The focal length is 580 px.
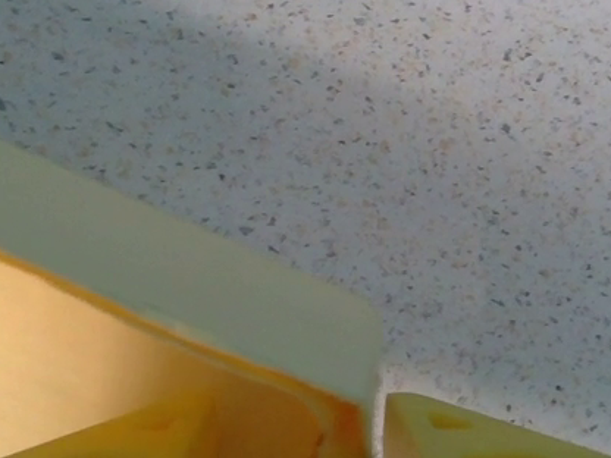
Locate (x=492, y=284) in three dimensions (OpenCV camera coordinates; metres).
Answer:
(0.070, 0.020, 0.218)

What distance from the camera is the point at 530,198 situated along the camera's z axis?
0.226 m

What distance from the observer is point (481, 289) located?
21.7 cm

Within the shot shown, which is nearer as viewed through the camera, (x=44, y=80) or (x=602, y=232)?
(x=44, y=80)

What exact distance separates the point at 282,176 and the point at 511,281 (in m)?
0.095

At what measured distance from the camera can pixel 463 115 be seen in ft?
0.743

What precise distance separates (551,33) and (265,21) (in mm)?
120

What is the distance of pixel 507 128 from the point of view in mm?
229

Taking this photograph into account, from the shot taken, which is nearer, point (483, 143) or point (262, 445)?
point (262, 445)

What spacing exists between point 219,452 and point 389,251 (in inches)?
5.07

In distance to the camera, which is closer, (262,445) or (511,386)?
(262,445)

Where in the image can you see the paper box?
(84, 247)

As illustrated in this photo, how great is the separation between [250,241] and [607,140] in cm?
15.1

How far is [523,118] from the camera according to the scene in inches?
9.08

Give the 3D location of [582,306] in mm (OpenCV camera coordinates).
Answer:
(106, 29, 222)

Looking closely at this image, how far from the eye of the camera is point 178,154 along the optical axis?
206 millimetres

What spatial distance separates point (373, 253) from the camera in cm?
21.2

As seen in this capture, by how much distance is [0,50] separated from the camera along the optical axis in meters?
0.201
